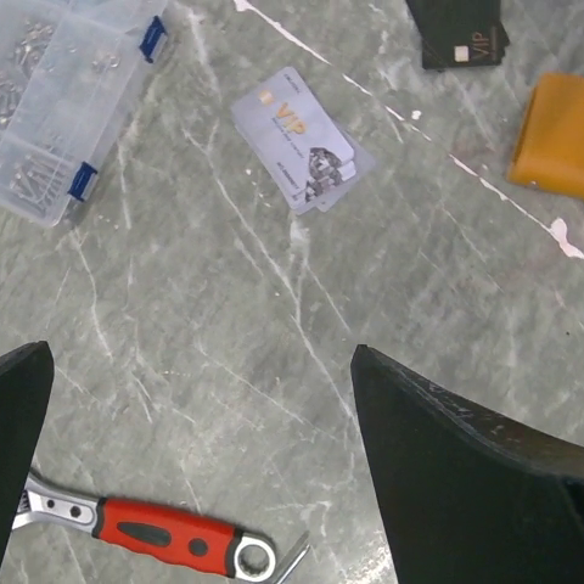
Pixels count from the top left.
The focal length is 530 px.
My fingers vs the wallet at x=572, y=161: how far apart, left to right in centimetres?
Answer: right by 23.3
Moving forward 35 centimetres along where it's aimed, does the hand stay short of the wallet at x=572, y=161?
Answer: No
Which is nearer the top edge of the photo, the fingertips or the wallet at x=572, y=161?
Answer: The wallet at x=572, y=161
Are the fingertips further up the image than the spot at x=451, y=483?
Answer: Yes
